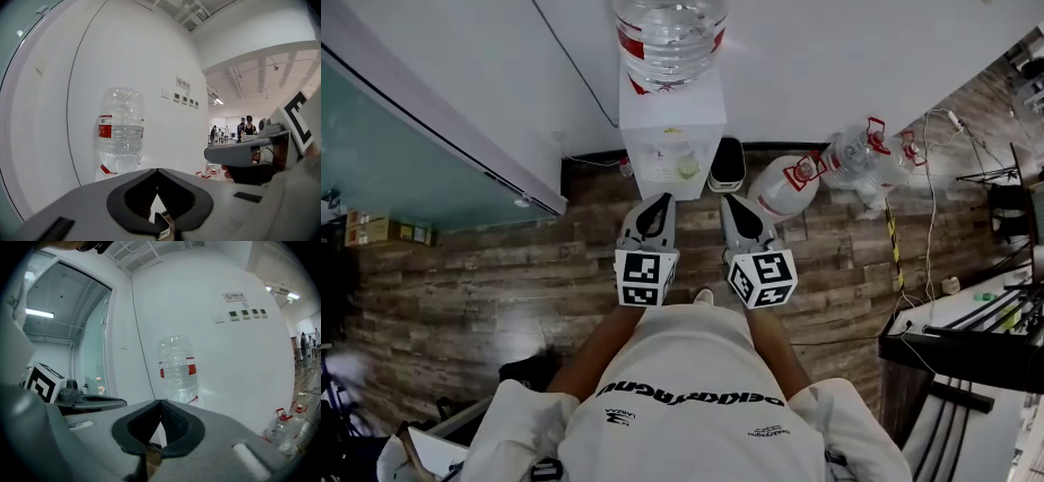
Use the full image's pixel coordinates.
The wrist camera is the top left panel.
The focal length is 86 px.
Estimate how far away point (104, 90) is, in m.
0.52
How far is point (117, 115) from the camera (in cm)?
37.0
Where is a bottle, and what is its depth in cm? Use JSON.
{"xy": [121, 129], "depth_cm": 37.2}
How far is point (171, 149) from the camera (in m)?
0.86
